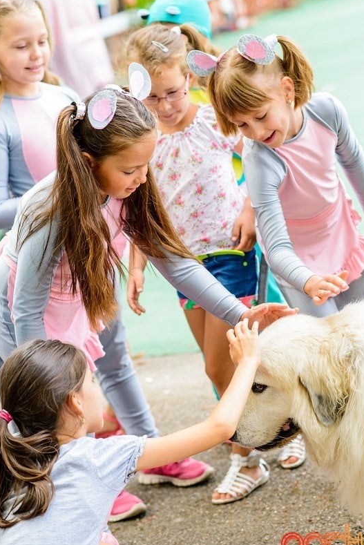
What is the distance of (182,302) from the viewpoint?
11.0ft

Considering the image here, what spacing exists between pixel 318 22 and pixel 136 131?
35.1 ft

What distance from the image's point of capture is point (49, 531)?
2.10 m

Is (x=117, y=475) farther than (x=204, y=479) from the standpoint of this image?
No

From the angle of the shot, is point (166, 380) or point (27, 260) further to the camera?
point (166, 380)

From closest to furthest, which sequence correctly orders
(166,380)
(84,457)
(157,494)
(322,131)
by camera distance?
(84,457)
(322,131)
(157,494)
(166,380)

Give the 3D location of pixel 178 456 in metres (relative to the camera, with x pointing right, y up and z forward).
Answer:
(-0.01, -0.52, 2.23)

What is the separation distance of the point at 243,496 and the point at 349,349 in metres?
1.14

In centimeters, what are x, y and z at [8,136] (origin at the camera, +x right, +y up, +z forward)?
(-70, 55, 315)

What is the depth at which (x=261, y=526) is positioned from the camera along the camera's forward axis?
3.02 m

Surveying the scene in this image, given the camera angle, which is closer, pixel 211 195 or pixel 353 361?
pixel 353 361

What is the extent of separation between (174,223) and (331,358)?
3.60 ft

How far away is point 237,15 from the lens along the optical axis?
13.3 metres

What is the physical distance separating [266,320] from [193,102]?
1.09 metres

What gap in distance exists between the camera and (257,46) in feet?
8.68

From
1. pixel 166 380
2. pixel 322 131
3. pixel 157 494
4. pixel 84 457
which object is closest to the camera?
pixel 84 457

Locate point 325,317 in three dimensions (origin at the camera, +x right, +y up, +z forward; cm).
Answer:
(47, -15, 259)

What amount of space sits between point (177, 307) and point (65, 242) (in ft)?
9.12

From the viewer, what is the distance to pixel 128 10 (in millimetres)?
13033

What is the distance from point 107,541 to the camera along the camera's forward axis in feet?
8.40

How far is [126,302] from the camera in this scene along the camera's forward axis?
5568 mm

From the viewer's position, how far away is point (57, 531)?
2.11 meters

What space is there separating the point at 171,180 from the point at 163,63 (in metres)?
0.48
